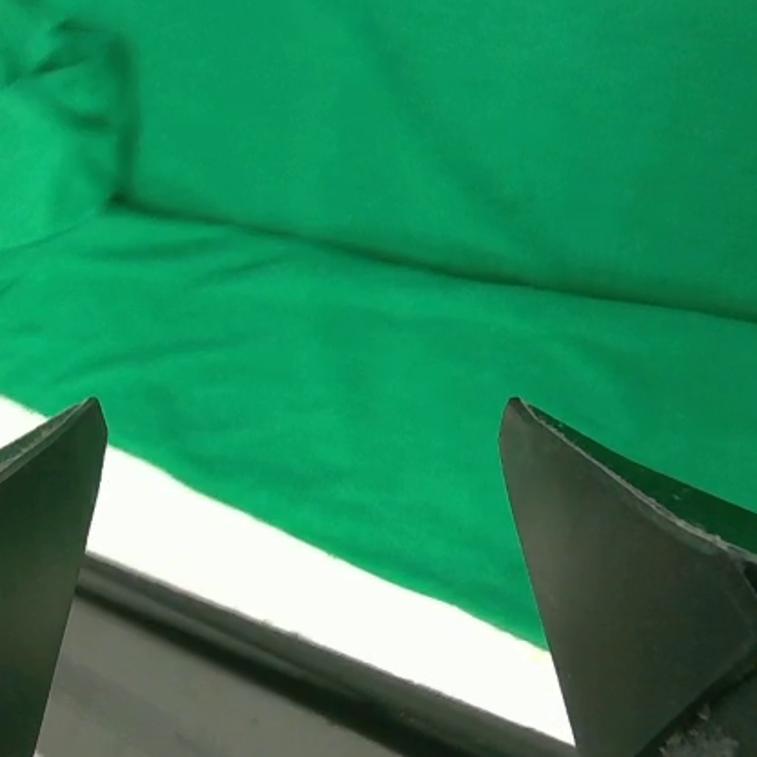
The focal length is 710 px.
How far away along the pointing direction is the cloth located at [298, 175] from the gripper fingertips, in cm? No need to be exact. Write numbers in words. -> fourteen centimetres
